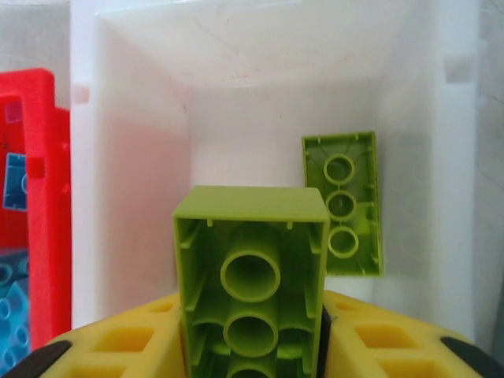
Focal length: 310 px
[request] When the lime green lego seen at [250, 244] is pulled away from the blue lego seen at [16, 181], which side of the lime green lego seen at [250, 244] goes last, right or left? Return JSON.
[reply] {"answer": "left"}
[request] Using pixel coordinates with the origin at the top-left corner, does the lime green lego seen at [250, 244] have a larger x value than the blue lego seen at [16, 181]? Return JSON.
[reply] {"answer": "yes"}
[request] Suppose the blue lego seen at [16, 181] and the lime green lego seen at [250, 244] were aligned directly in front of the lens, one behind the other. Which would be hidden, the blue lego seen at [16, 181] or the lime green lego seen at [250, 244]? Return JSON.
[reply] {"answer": "the blue lego"}
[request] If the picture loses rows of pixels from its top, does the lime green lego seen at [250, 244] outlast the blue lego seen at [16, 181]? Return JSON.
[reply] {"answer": "yes"}
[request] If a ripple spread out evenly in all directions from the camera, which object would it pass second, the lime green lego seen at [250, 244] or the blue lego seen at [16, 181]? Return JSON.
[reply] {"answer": "the blue lego"}
